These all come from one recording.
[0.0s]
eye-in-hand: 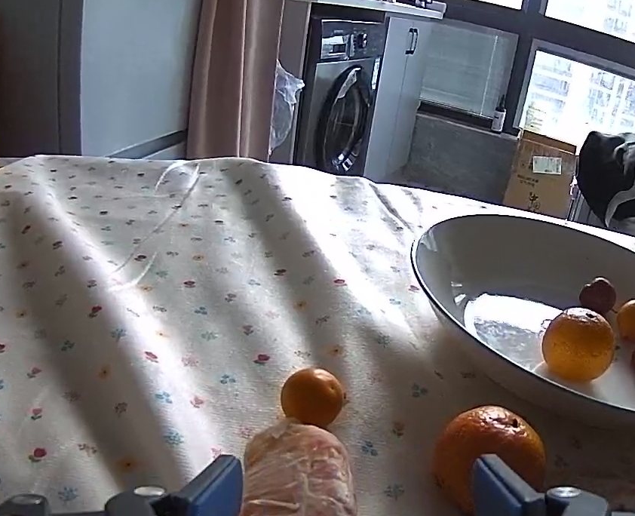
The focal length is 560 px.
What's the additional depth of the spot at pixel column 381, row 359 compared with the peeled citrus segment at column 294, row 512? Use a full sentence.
How much farther the spot at pixel column 381, row 359 is than the peeled citrus segment at column 294, row 512 from the camera: 11.8cm.

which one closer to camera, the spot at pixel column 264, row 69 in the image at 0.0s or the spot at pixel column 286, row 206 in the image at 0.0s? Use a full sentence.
Out of the spot at pixel column 264, row 69 in the image at 0.0s and the spot at pixel column 286, row 206 in the image at 0.0s, closest to the camera is the spot at pixel column 286, row 206 in the image at 0.0s.

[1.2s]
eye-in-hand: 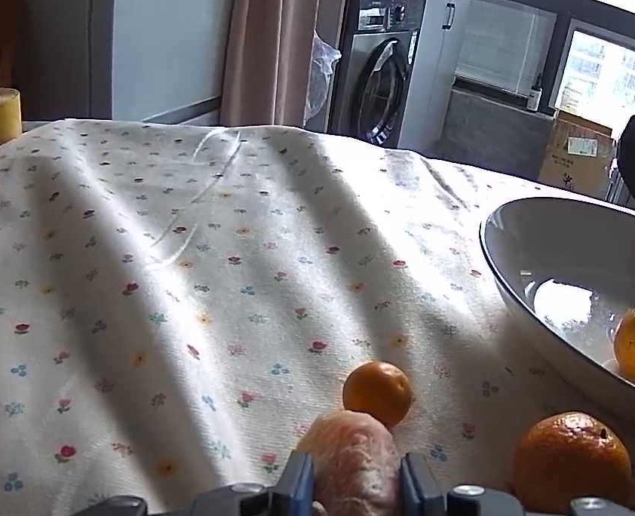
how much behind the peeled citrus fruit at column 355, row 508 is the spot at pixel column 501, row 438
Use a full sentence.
How much farther the spot at pixel column 501, row 438 is than the peeled citrus fruit at column 355, row 508 from the camera: 8.8cm.

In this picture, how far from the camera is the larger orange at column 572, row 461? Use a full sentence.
From the viewpoint of this photo, the larger orange at column 572, row 461 is 15.3cm away.

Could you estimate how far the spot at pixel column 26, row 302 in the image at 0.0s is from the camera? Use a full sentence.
The spot at pixel column 26, row 302 in the image at 0.0s lies at roughly 27.7cm from the camera.

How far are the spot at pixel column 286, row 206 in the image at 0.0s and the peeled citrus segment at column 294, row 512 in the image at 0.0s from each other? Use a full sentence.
A string stretched from the spot at pixel column 286, row 206 in the image at 0.0s to the peeled citrus segment at column 294, row 512 in the image at 0.0s would measure 27.9cm.

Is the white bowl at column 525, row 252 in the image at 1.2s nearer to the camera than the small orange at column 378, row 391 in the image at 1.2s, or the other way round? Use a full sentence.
Comparing the small orange at column 378, row 391 in the image at 1.2s and the white bowl at column 525, row 252 in the image at 1.2s, the smaller distance from the camera belongs to the small orange.

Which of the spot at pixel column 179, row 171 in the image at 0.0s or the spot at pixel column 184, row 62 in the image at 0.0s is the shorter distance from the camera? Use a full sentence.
Weighing the spot at pixel column 179, row 171 in the image at 0.0s against the spot at pixel column 184, row 62 in the image at 0.0s for camera distance, the nearer is the spot at pixel column 179, row 171 in the image at 0.0s.

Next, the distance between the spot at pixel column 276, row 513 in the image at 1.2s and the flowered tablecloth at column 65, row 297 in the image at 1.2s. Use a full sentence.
Taking depth into account, the spot at pixel column 276, row 513 in the image at 1.2s and the flowered tablecloth at column 65, row 297 in the image at 1.2s are 18.7cm apart.

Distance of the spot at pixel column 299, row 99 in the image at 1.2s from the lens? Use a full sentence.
The camera's distance to the spot at pixel column 299, row 99 in the image at 1.2s comes out to 129.8cm.

